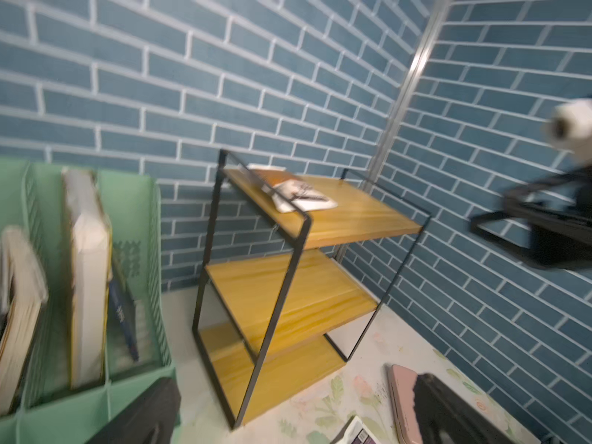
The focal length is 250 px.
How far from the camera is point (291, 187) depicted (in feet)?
1.013

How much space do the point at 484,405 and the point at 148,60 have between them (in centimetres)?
97.4

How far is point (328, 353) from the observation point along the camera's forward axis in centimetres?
56.0

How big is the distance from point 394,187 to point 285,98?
46.1 cm

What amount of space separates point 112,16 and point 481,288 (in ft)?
3.022

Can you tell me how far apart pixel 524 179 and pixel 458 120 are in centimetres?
21.3

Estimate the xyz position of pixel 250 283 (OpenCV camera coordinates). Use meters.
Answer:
(-0.080, 0.102, 0.432)

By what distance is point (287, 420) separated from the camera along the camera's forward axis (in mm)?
422

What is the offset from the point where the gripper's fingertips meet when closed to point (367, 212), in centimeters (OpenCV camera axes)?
(11.1, -6.8, 29.4)

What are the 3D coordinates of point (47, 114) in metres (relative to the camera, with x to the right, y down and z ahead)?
(-0.344, -0.139, 0.352)

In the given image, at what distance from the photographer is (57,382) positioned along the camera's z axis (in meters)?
0.369

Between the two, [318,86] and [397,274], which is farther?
[318,86]

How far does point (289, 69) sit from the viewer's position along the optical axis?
553 millimetres

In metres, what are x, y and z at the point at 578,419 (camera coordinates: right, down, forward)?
(0.641, 0.416, 0.537)

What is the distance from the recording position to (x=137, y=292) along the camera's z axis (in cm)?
54.6

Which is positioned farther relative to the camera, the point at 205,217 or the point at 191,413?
the point at 205,217

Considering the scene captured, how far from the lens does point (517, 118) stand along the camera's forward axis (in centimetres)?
60.8

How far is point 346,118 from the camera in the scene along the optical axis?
730 millimetres

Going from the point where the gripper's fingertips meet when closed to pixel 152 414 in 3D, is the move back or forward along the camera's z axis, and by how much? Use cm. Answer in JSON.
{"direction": "back", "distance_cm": 2.0}

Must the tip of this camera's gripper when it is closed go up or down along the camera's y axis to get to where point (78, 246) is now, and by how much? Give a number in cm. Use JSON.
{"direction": "up", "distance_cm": 3.0}

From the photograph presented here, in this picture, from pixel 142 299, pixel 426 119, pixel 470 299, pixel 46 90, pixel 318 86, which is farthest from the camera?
pixel 426 119

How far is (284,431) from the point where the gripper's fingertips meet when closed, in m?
0.422

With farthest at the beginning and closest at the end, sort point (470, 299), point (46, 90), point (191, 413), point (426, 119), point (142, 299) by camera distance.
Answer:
1. point (426, 119)
2. point (470, 299)
3. point (142, 299)
4. point (191, 413)
5. point (46, 90)

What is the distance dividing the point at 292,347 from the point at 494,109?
72.3 cm

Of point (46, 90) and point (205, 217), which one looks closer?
point (46, 90)

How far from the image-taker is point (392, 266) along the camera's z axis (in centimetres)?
84.4

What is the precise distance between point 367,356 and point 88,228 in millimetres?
606
